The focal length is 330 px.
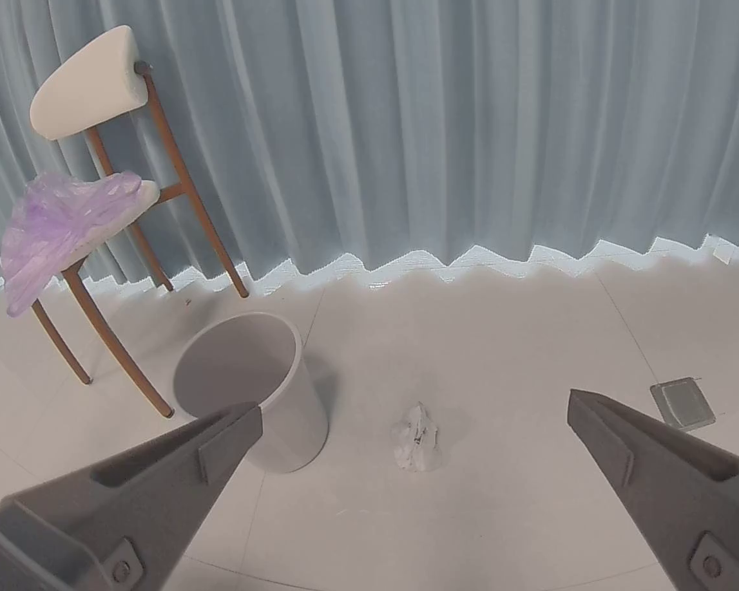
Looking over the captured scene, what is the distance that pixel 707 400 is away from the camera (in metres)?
0.480

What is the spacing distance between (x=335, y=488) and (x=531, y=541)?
32.3cm

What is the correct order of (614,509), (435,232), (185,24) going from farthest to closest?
(435,232) > (185,24) > (614,509)

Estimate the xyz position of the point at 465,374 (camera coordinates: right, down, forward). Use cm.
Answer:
(19.4, 16.6, 67.1)

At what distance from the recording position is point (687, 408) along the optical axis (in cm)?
48.7

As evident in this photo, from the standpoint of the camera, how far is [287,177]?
2.732ft

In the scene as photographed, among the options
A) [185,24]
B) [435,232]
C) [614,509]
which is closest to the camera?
[614,509]

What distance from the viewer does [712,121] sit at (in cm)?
53.1

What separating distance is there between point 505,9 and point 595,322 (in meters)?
0.740

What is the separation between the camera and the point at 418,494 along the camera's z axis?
20.33 inches

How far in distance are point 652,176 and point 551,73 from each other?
0.438m

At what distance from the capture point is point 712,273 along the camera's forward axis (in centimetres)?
70.2

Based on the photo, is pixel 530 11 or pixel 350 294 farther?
pixel 350 294

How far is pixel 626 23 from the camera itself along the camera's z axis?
446 mm

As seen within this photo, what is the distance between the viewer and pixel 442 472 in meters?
0.537

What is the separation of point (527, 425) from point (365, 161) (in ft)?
2.279

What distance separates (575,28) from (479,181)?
16.96 inches

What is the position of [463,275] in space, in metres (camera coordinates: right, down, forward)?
(0.257, -0.051, 0.891)

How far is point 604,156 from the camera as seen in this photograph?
0.678 metres

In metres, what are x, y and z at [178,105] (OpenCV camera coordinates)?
(-0.485, -0.441, 0.691)

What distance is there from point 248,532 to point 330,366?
36.4 cm

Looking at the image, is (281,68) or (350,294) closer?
(281,68)

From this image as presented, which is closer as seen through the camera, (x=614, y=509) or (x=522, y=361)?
(x=614, y=509)
